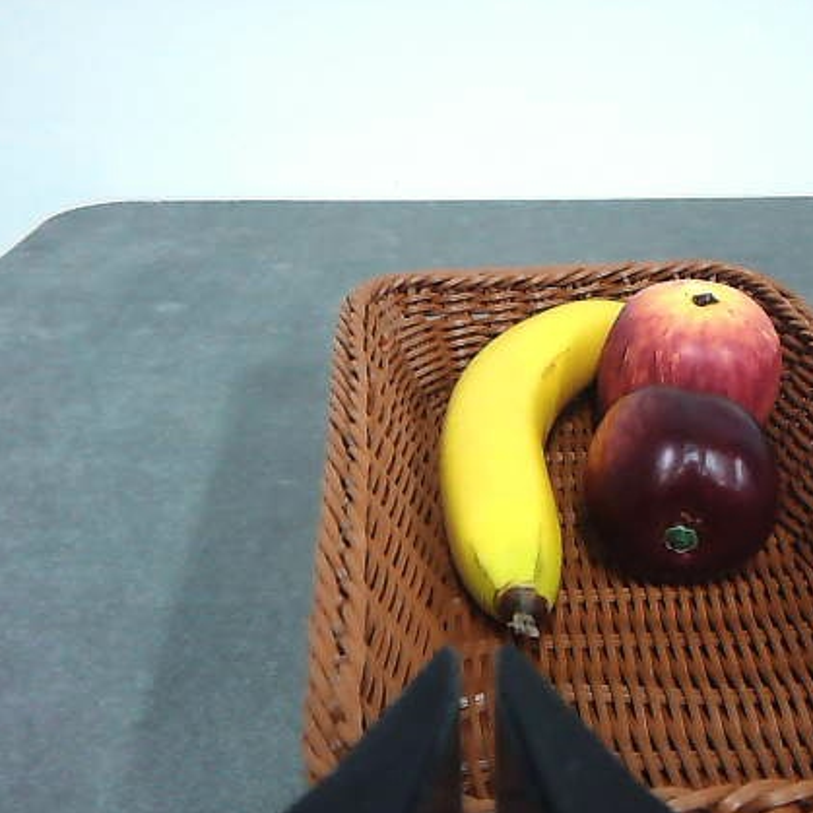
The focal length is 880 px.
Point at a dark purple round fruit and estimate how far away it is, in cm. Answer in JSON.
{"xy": [682, 474], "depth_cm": 27.6}
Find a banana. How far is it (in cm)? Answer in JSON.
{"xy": [509, 396], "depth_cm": 32.9}
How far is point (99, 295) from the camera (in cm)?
54.2
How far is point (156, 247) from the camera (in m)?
0.620
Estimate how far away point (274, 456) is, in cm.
39.0
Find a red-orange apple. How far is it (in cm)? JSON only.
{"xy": [693, 334], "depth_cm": 32.3}
